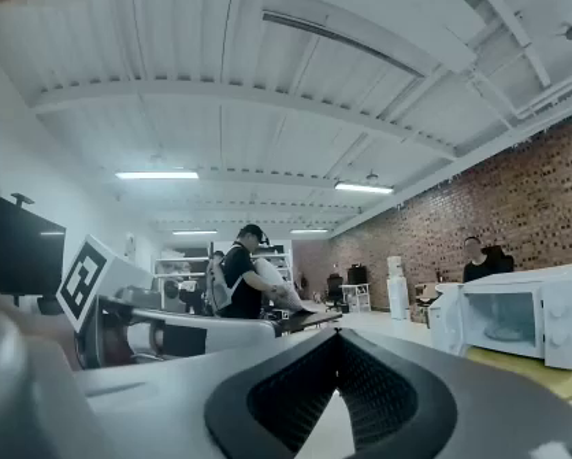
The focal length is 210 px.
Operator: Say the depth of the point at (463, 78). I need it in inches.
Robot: 54.1
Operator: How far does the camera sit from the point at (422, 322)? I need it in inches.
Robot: 118.1
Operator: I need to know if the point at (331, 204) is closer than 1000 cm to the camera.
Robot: Yep
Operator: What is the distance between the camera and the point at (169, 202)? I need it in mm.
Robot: 4608
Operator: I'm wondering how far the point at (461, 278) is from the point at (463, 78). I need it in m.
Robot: 2.938
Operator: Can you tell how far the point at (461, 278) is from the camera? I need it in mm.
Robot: 2505
